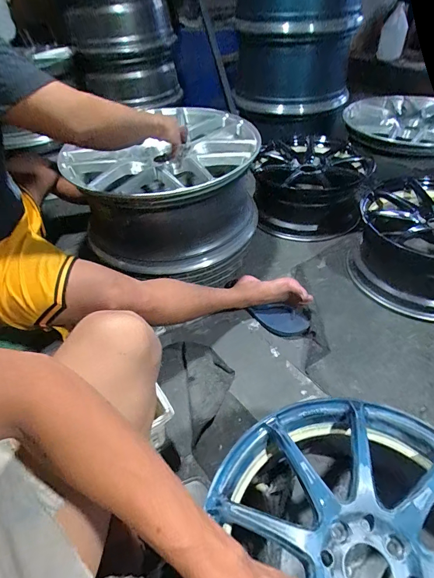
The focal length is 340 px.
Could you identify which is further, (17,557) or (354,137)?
(354,137)

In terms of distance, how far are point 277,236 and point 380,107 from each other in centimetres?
80.1

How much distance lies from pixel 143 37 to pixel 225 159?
3.804 ft

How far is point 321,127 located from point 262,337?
1201mm

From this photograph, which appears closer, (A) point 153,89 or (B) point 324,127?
(B) point 324,127

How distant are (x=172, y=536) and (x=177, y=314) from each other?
53.5 cm

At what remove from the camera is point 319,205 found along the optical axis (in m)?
1.202

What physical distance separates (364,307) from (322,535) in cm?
65.1

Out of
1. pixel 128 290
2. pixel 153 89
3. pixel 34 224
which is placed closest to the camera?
pixel 128 290

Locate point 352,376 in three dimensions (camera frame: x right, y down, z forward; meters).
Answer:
(0.325, 0.210, 0.827)

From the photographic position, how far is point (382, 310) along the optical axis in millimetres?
960

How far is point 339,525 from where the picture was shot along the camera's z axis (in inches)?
18.75

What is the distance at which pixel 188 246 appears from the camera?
0.935 meters

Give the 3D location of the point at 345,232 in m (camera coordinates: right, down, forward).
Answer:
(0.462, -0.204, 1.233)

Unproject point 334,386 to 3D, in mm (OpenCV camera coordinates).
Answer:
(279, 231, 815)

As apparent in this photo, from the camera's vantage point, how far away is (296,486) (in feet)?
2.132

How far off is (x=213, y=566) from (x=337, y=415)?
348mm

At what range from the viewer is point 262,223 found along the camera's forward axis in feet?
4.170

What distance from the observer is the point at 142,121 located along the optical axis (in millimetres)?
745

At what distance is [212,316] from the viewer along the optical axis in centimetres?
99.5

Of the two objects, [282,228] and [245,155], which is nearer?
[245,155]

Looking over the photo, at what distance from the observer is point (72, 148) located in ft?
3.408

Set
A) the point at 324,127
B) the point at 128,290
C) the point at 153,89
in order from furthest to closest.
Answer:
the point at 153,89
the point at 324,127
the point at 128,290
